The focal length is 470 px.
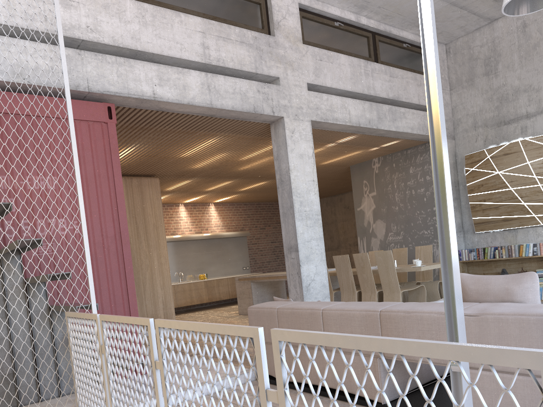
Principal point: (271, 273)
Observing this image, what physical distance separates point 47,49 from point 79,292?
2.53 metres

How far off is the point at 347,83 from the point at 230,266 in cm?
825

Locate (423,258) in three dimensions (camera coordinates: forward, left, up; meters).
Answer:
(8.68, -2.85, 0.27)

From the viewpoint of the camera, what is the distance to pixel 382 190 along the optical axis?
1048 centimetres

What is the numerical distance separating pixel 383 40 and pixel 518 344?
23.5 feet

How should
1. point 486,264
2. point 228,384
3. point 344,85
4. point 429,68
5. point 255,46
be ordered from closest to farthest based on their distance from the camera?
point 429,68 → point 228,384 → point 255,46 → point 344,85 → point 486,264

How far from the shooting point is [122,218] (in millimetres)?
5259

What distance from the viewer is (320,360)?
4056 millimetres

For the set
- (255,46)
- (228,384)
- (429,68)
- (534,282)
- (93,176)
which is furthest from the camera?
(255,46)

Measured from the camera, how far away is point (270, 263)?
16.3m

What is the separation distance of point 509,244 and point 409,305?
20.8 ft

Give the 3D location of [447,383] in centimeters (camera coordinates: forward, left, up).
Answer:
(389, -148, -92)

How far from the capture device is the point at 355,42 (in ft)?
25.6

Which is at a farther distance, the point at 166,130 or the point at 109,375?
the point at 166,130

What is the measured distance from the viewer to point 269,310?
4528mm

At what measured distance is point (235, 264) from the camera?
14930 mm

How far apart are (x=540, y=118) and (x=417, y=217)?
2801mm

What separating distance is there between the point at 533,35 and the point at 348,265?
201 inches

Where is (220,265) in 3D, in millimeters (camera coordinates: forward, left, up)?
(14582, 1605, 243)

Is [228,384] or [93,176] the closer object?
[228,384]

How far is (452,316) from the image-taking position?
2.29 metres

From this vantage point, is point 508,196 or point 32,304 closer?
point 32,304

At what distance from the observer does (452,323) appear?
7.52ft
